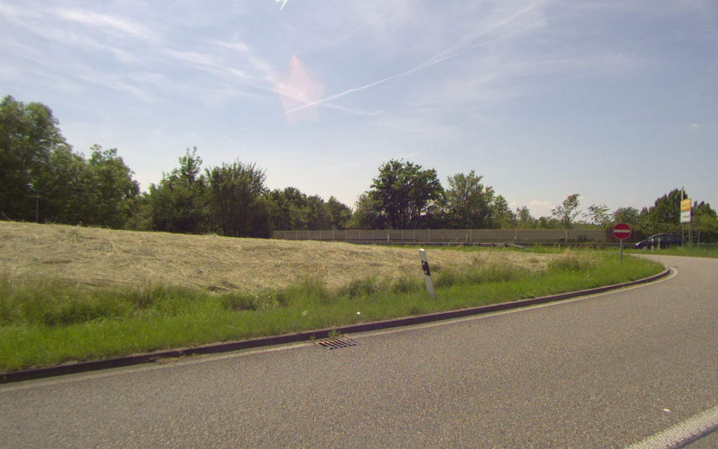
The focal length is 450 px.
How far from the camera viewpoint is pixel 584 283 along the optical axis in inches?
416

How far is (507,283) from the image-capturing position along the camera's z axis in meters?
9.62

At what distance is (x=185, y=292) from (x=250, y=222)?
32660 millimetres

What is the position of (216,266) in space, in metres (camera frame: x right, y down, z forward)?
(-3.33, 0.93, 10.50)

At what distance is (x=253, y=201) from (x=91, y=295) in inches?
1457

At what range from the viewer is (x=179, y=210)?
3530 cm

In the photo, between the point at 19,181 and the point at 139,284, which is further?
the point at 19,181

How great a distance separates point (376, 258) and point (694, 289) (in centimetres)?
783

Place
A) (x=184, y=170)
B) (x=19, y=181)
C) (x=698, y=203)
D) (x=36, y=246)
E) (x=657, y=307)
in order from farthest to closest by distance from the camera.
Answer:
(x=698, y=203) → (x=184, y=170) → (x=19, y=181) → (x=36, y=246) → (x=657, y=307)

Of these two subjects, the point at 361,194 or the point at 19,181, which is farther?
the point at 361,194

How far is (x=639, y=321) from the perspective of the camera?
6.99 m

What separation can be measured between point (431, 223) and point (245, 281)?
48573mm

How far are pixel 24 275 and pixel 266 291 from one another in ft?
13.7

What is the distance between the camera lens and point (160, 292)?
26.6 feet

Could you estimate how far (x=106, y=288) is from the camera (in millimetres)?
7731

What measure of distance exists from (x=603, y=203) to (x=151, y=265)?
187 feet

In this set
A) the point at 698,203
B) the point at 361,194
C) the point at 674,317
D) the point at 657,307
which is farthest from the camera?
the point at 698,203

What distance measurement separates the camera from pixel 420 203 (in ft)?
191

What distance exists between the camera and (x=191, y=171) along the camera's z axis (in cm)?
3978

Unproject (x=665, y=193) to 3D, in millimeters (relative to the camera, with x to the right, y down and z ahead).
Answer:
(45673, -4467, 68030)

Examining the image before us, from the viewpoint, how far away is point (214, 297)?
27.9ft

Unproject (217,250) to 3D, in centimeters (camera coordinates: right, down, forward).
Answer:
(-373, 66, 1184)

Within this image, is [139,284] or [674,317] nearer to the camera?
[674,317]
